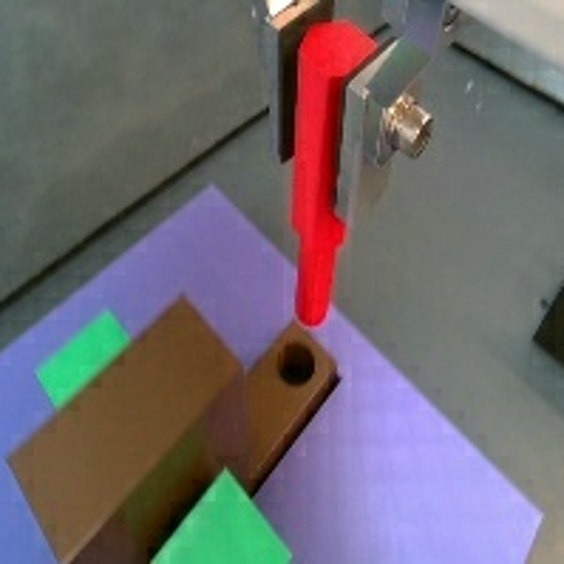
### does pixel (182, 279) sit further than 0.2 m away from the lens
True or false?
True.

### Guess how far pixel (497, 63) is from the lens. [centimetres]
Close to 47.2 cm.

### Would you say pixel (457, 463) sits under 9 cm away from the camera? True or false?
False.

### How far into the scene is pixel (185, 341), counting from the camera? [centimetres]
The camera is 14.2 cm from pixel (185, 341).

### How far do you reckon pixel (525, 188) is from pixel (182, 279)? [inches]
Roughly 12.1 in.

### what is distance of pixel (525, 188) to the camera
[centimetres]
About 38.4 cm.

